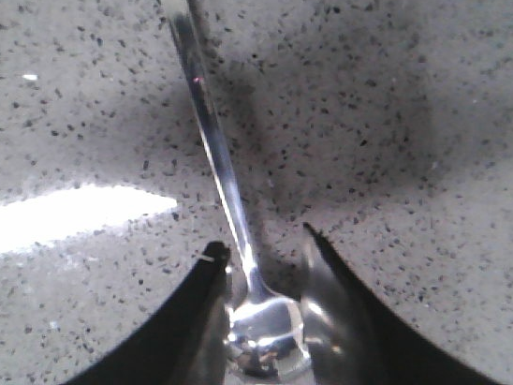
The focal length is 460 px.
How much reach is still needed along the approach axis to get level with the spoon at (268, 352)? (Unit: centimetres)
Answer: 4.0 centimetres
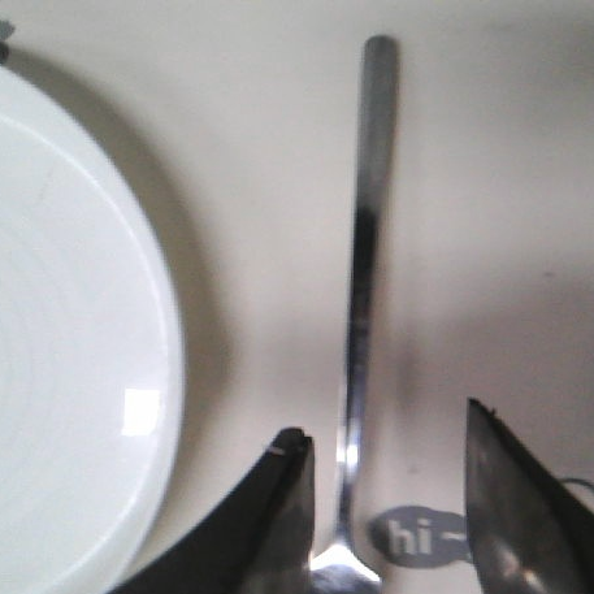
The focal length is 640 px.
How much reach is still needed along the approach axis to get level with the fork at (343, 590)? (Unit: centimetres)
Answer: 3.5 centimetres
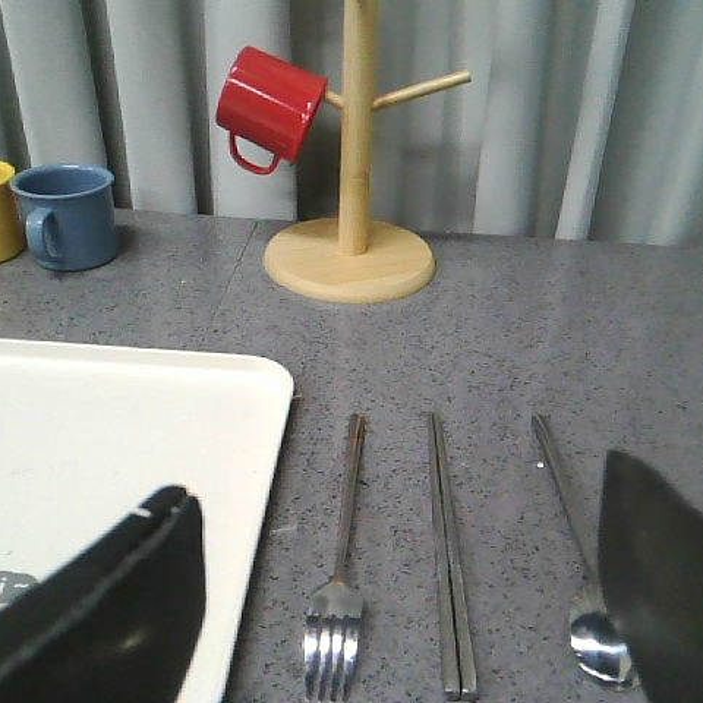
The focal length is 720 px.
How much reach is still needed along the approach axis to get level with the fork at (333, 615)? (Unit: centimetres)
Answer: 16.7 centimetres
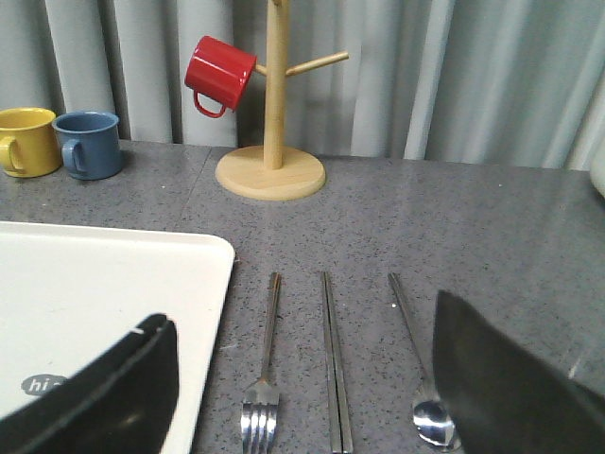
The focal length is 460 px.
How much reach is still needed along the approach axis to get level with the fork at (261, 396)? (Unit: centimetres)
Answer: 16.8 centimetres
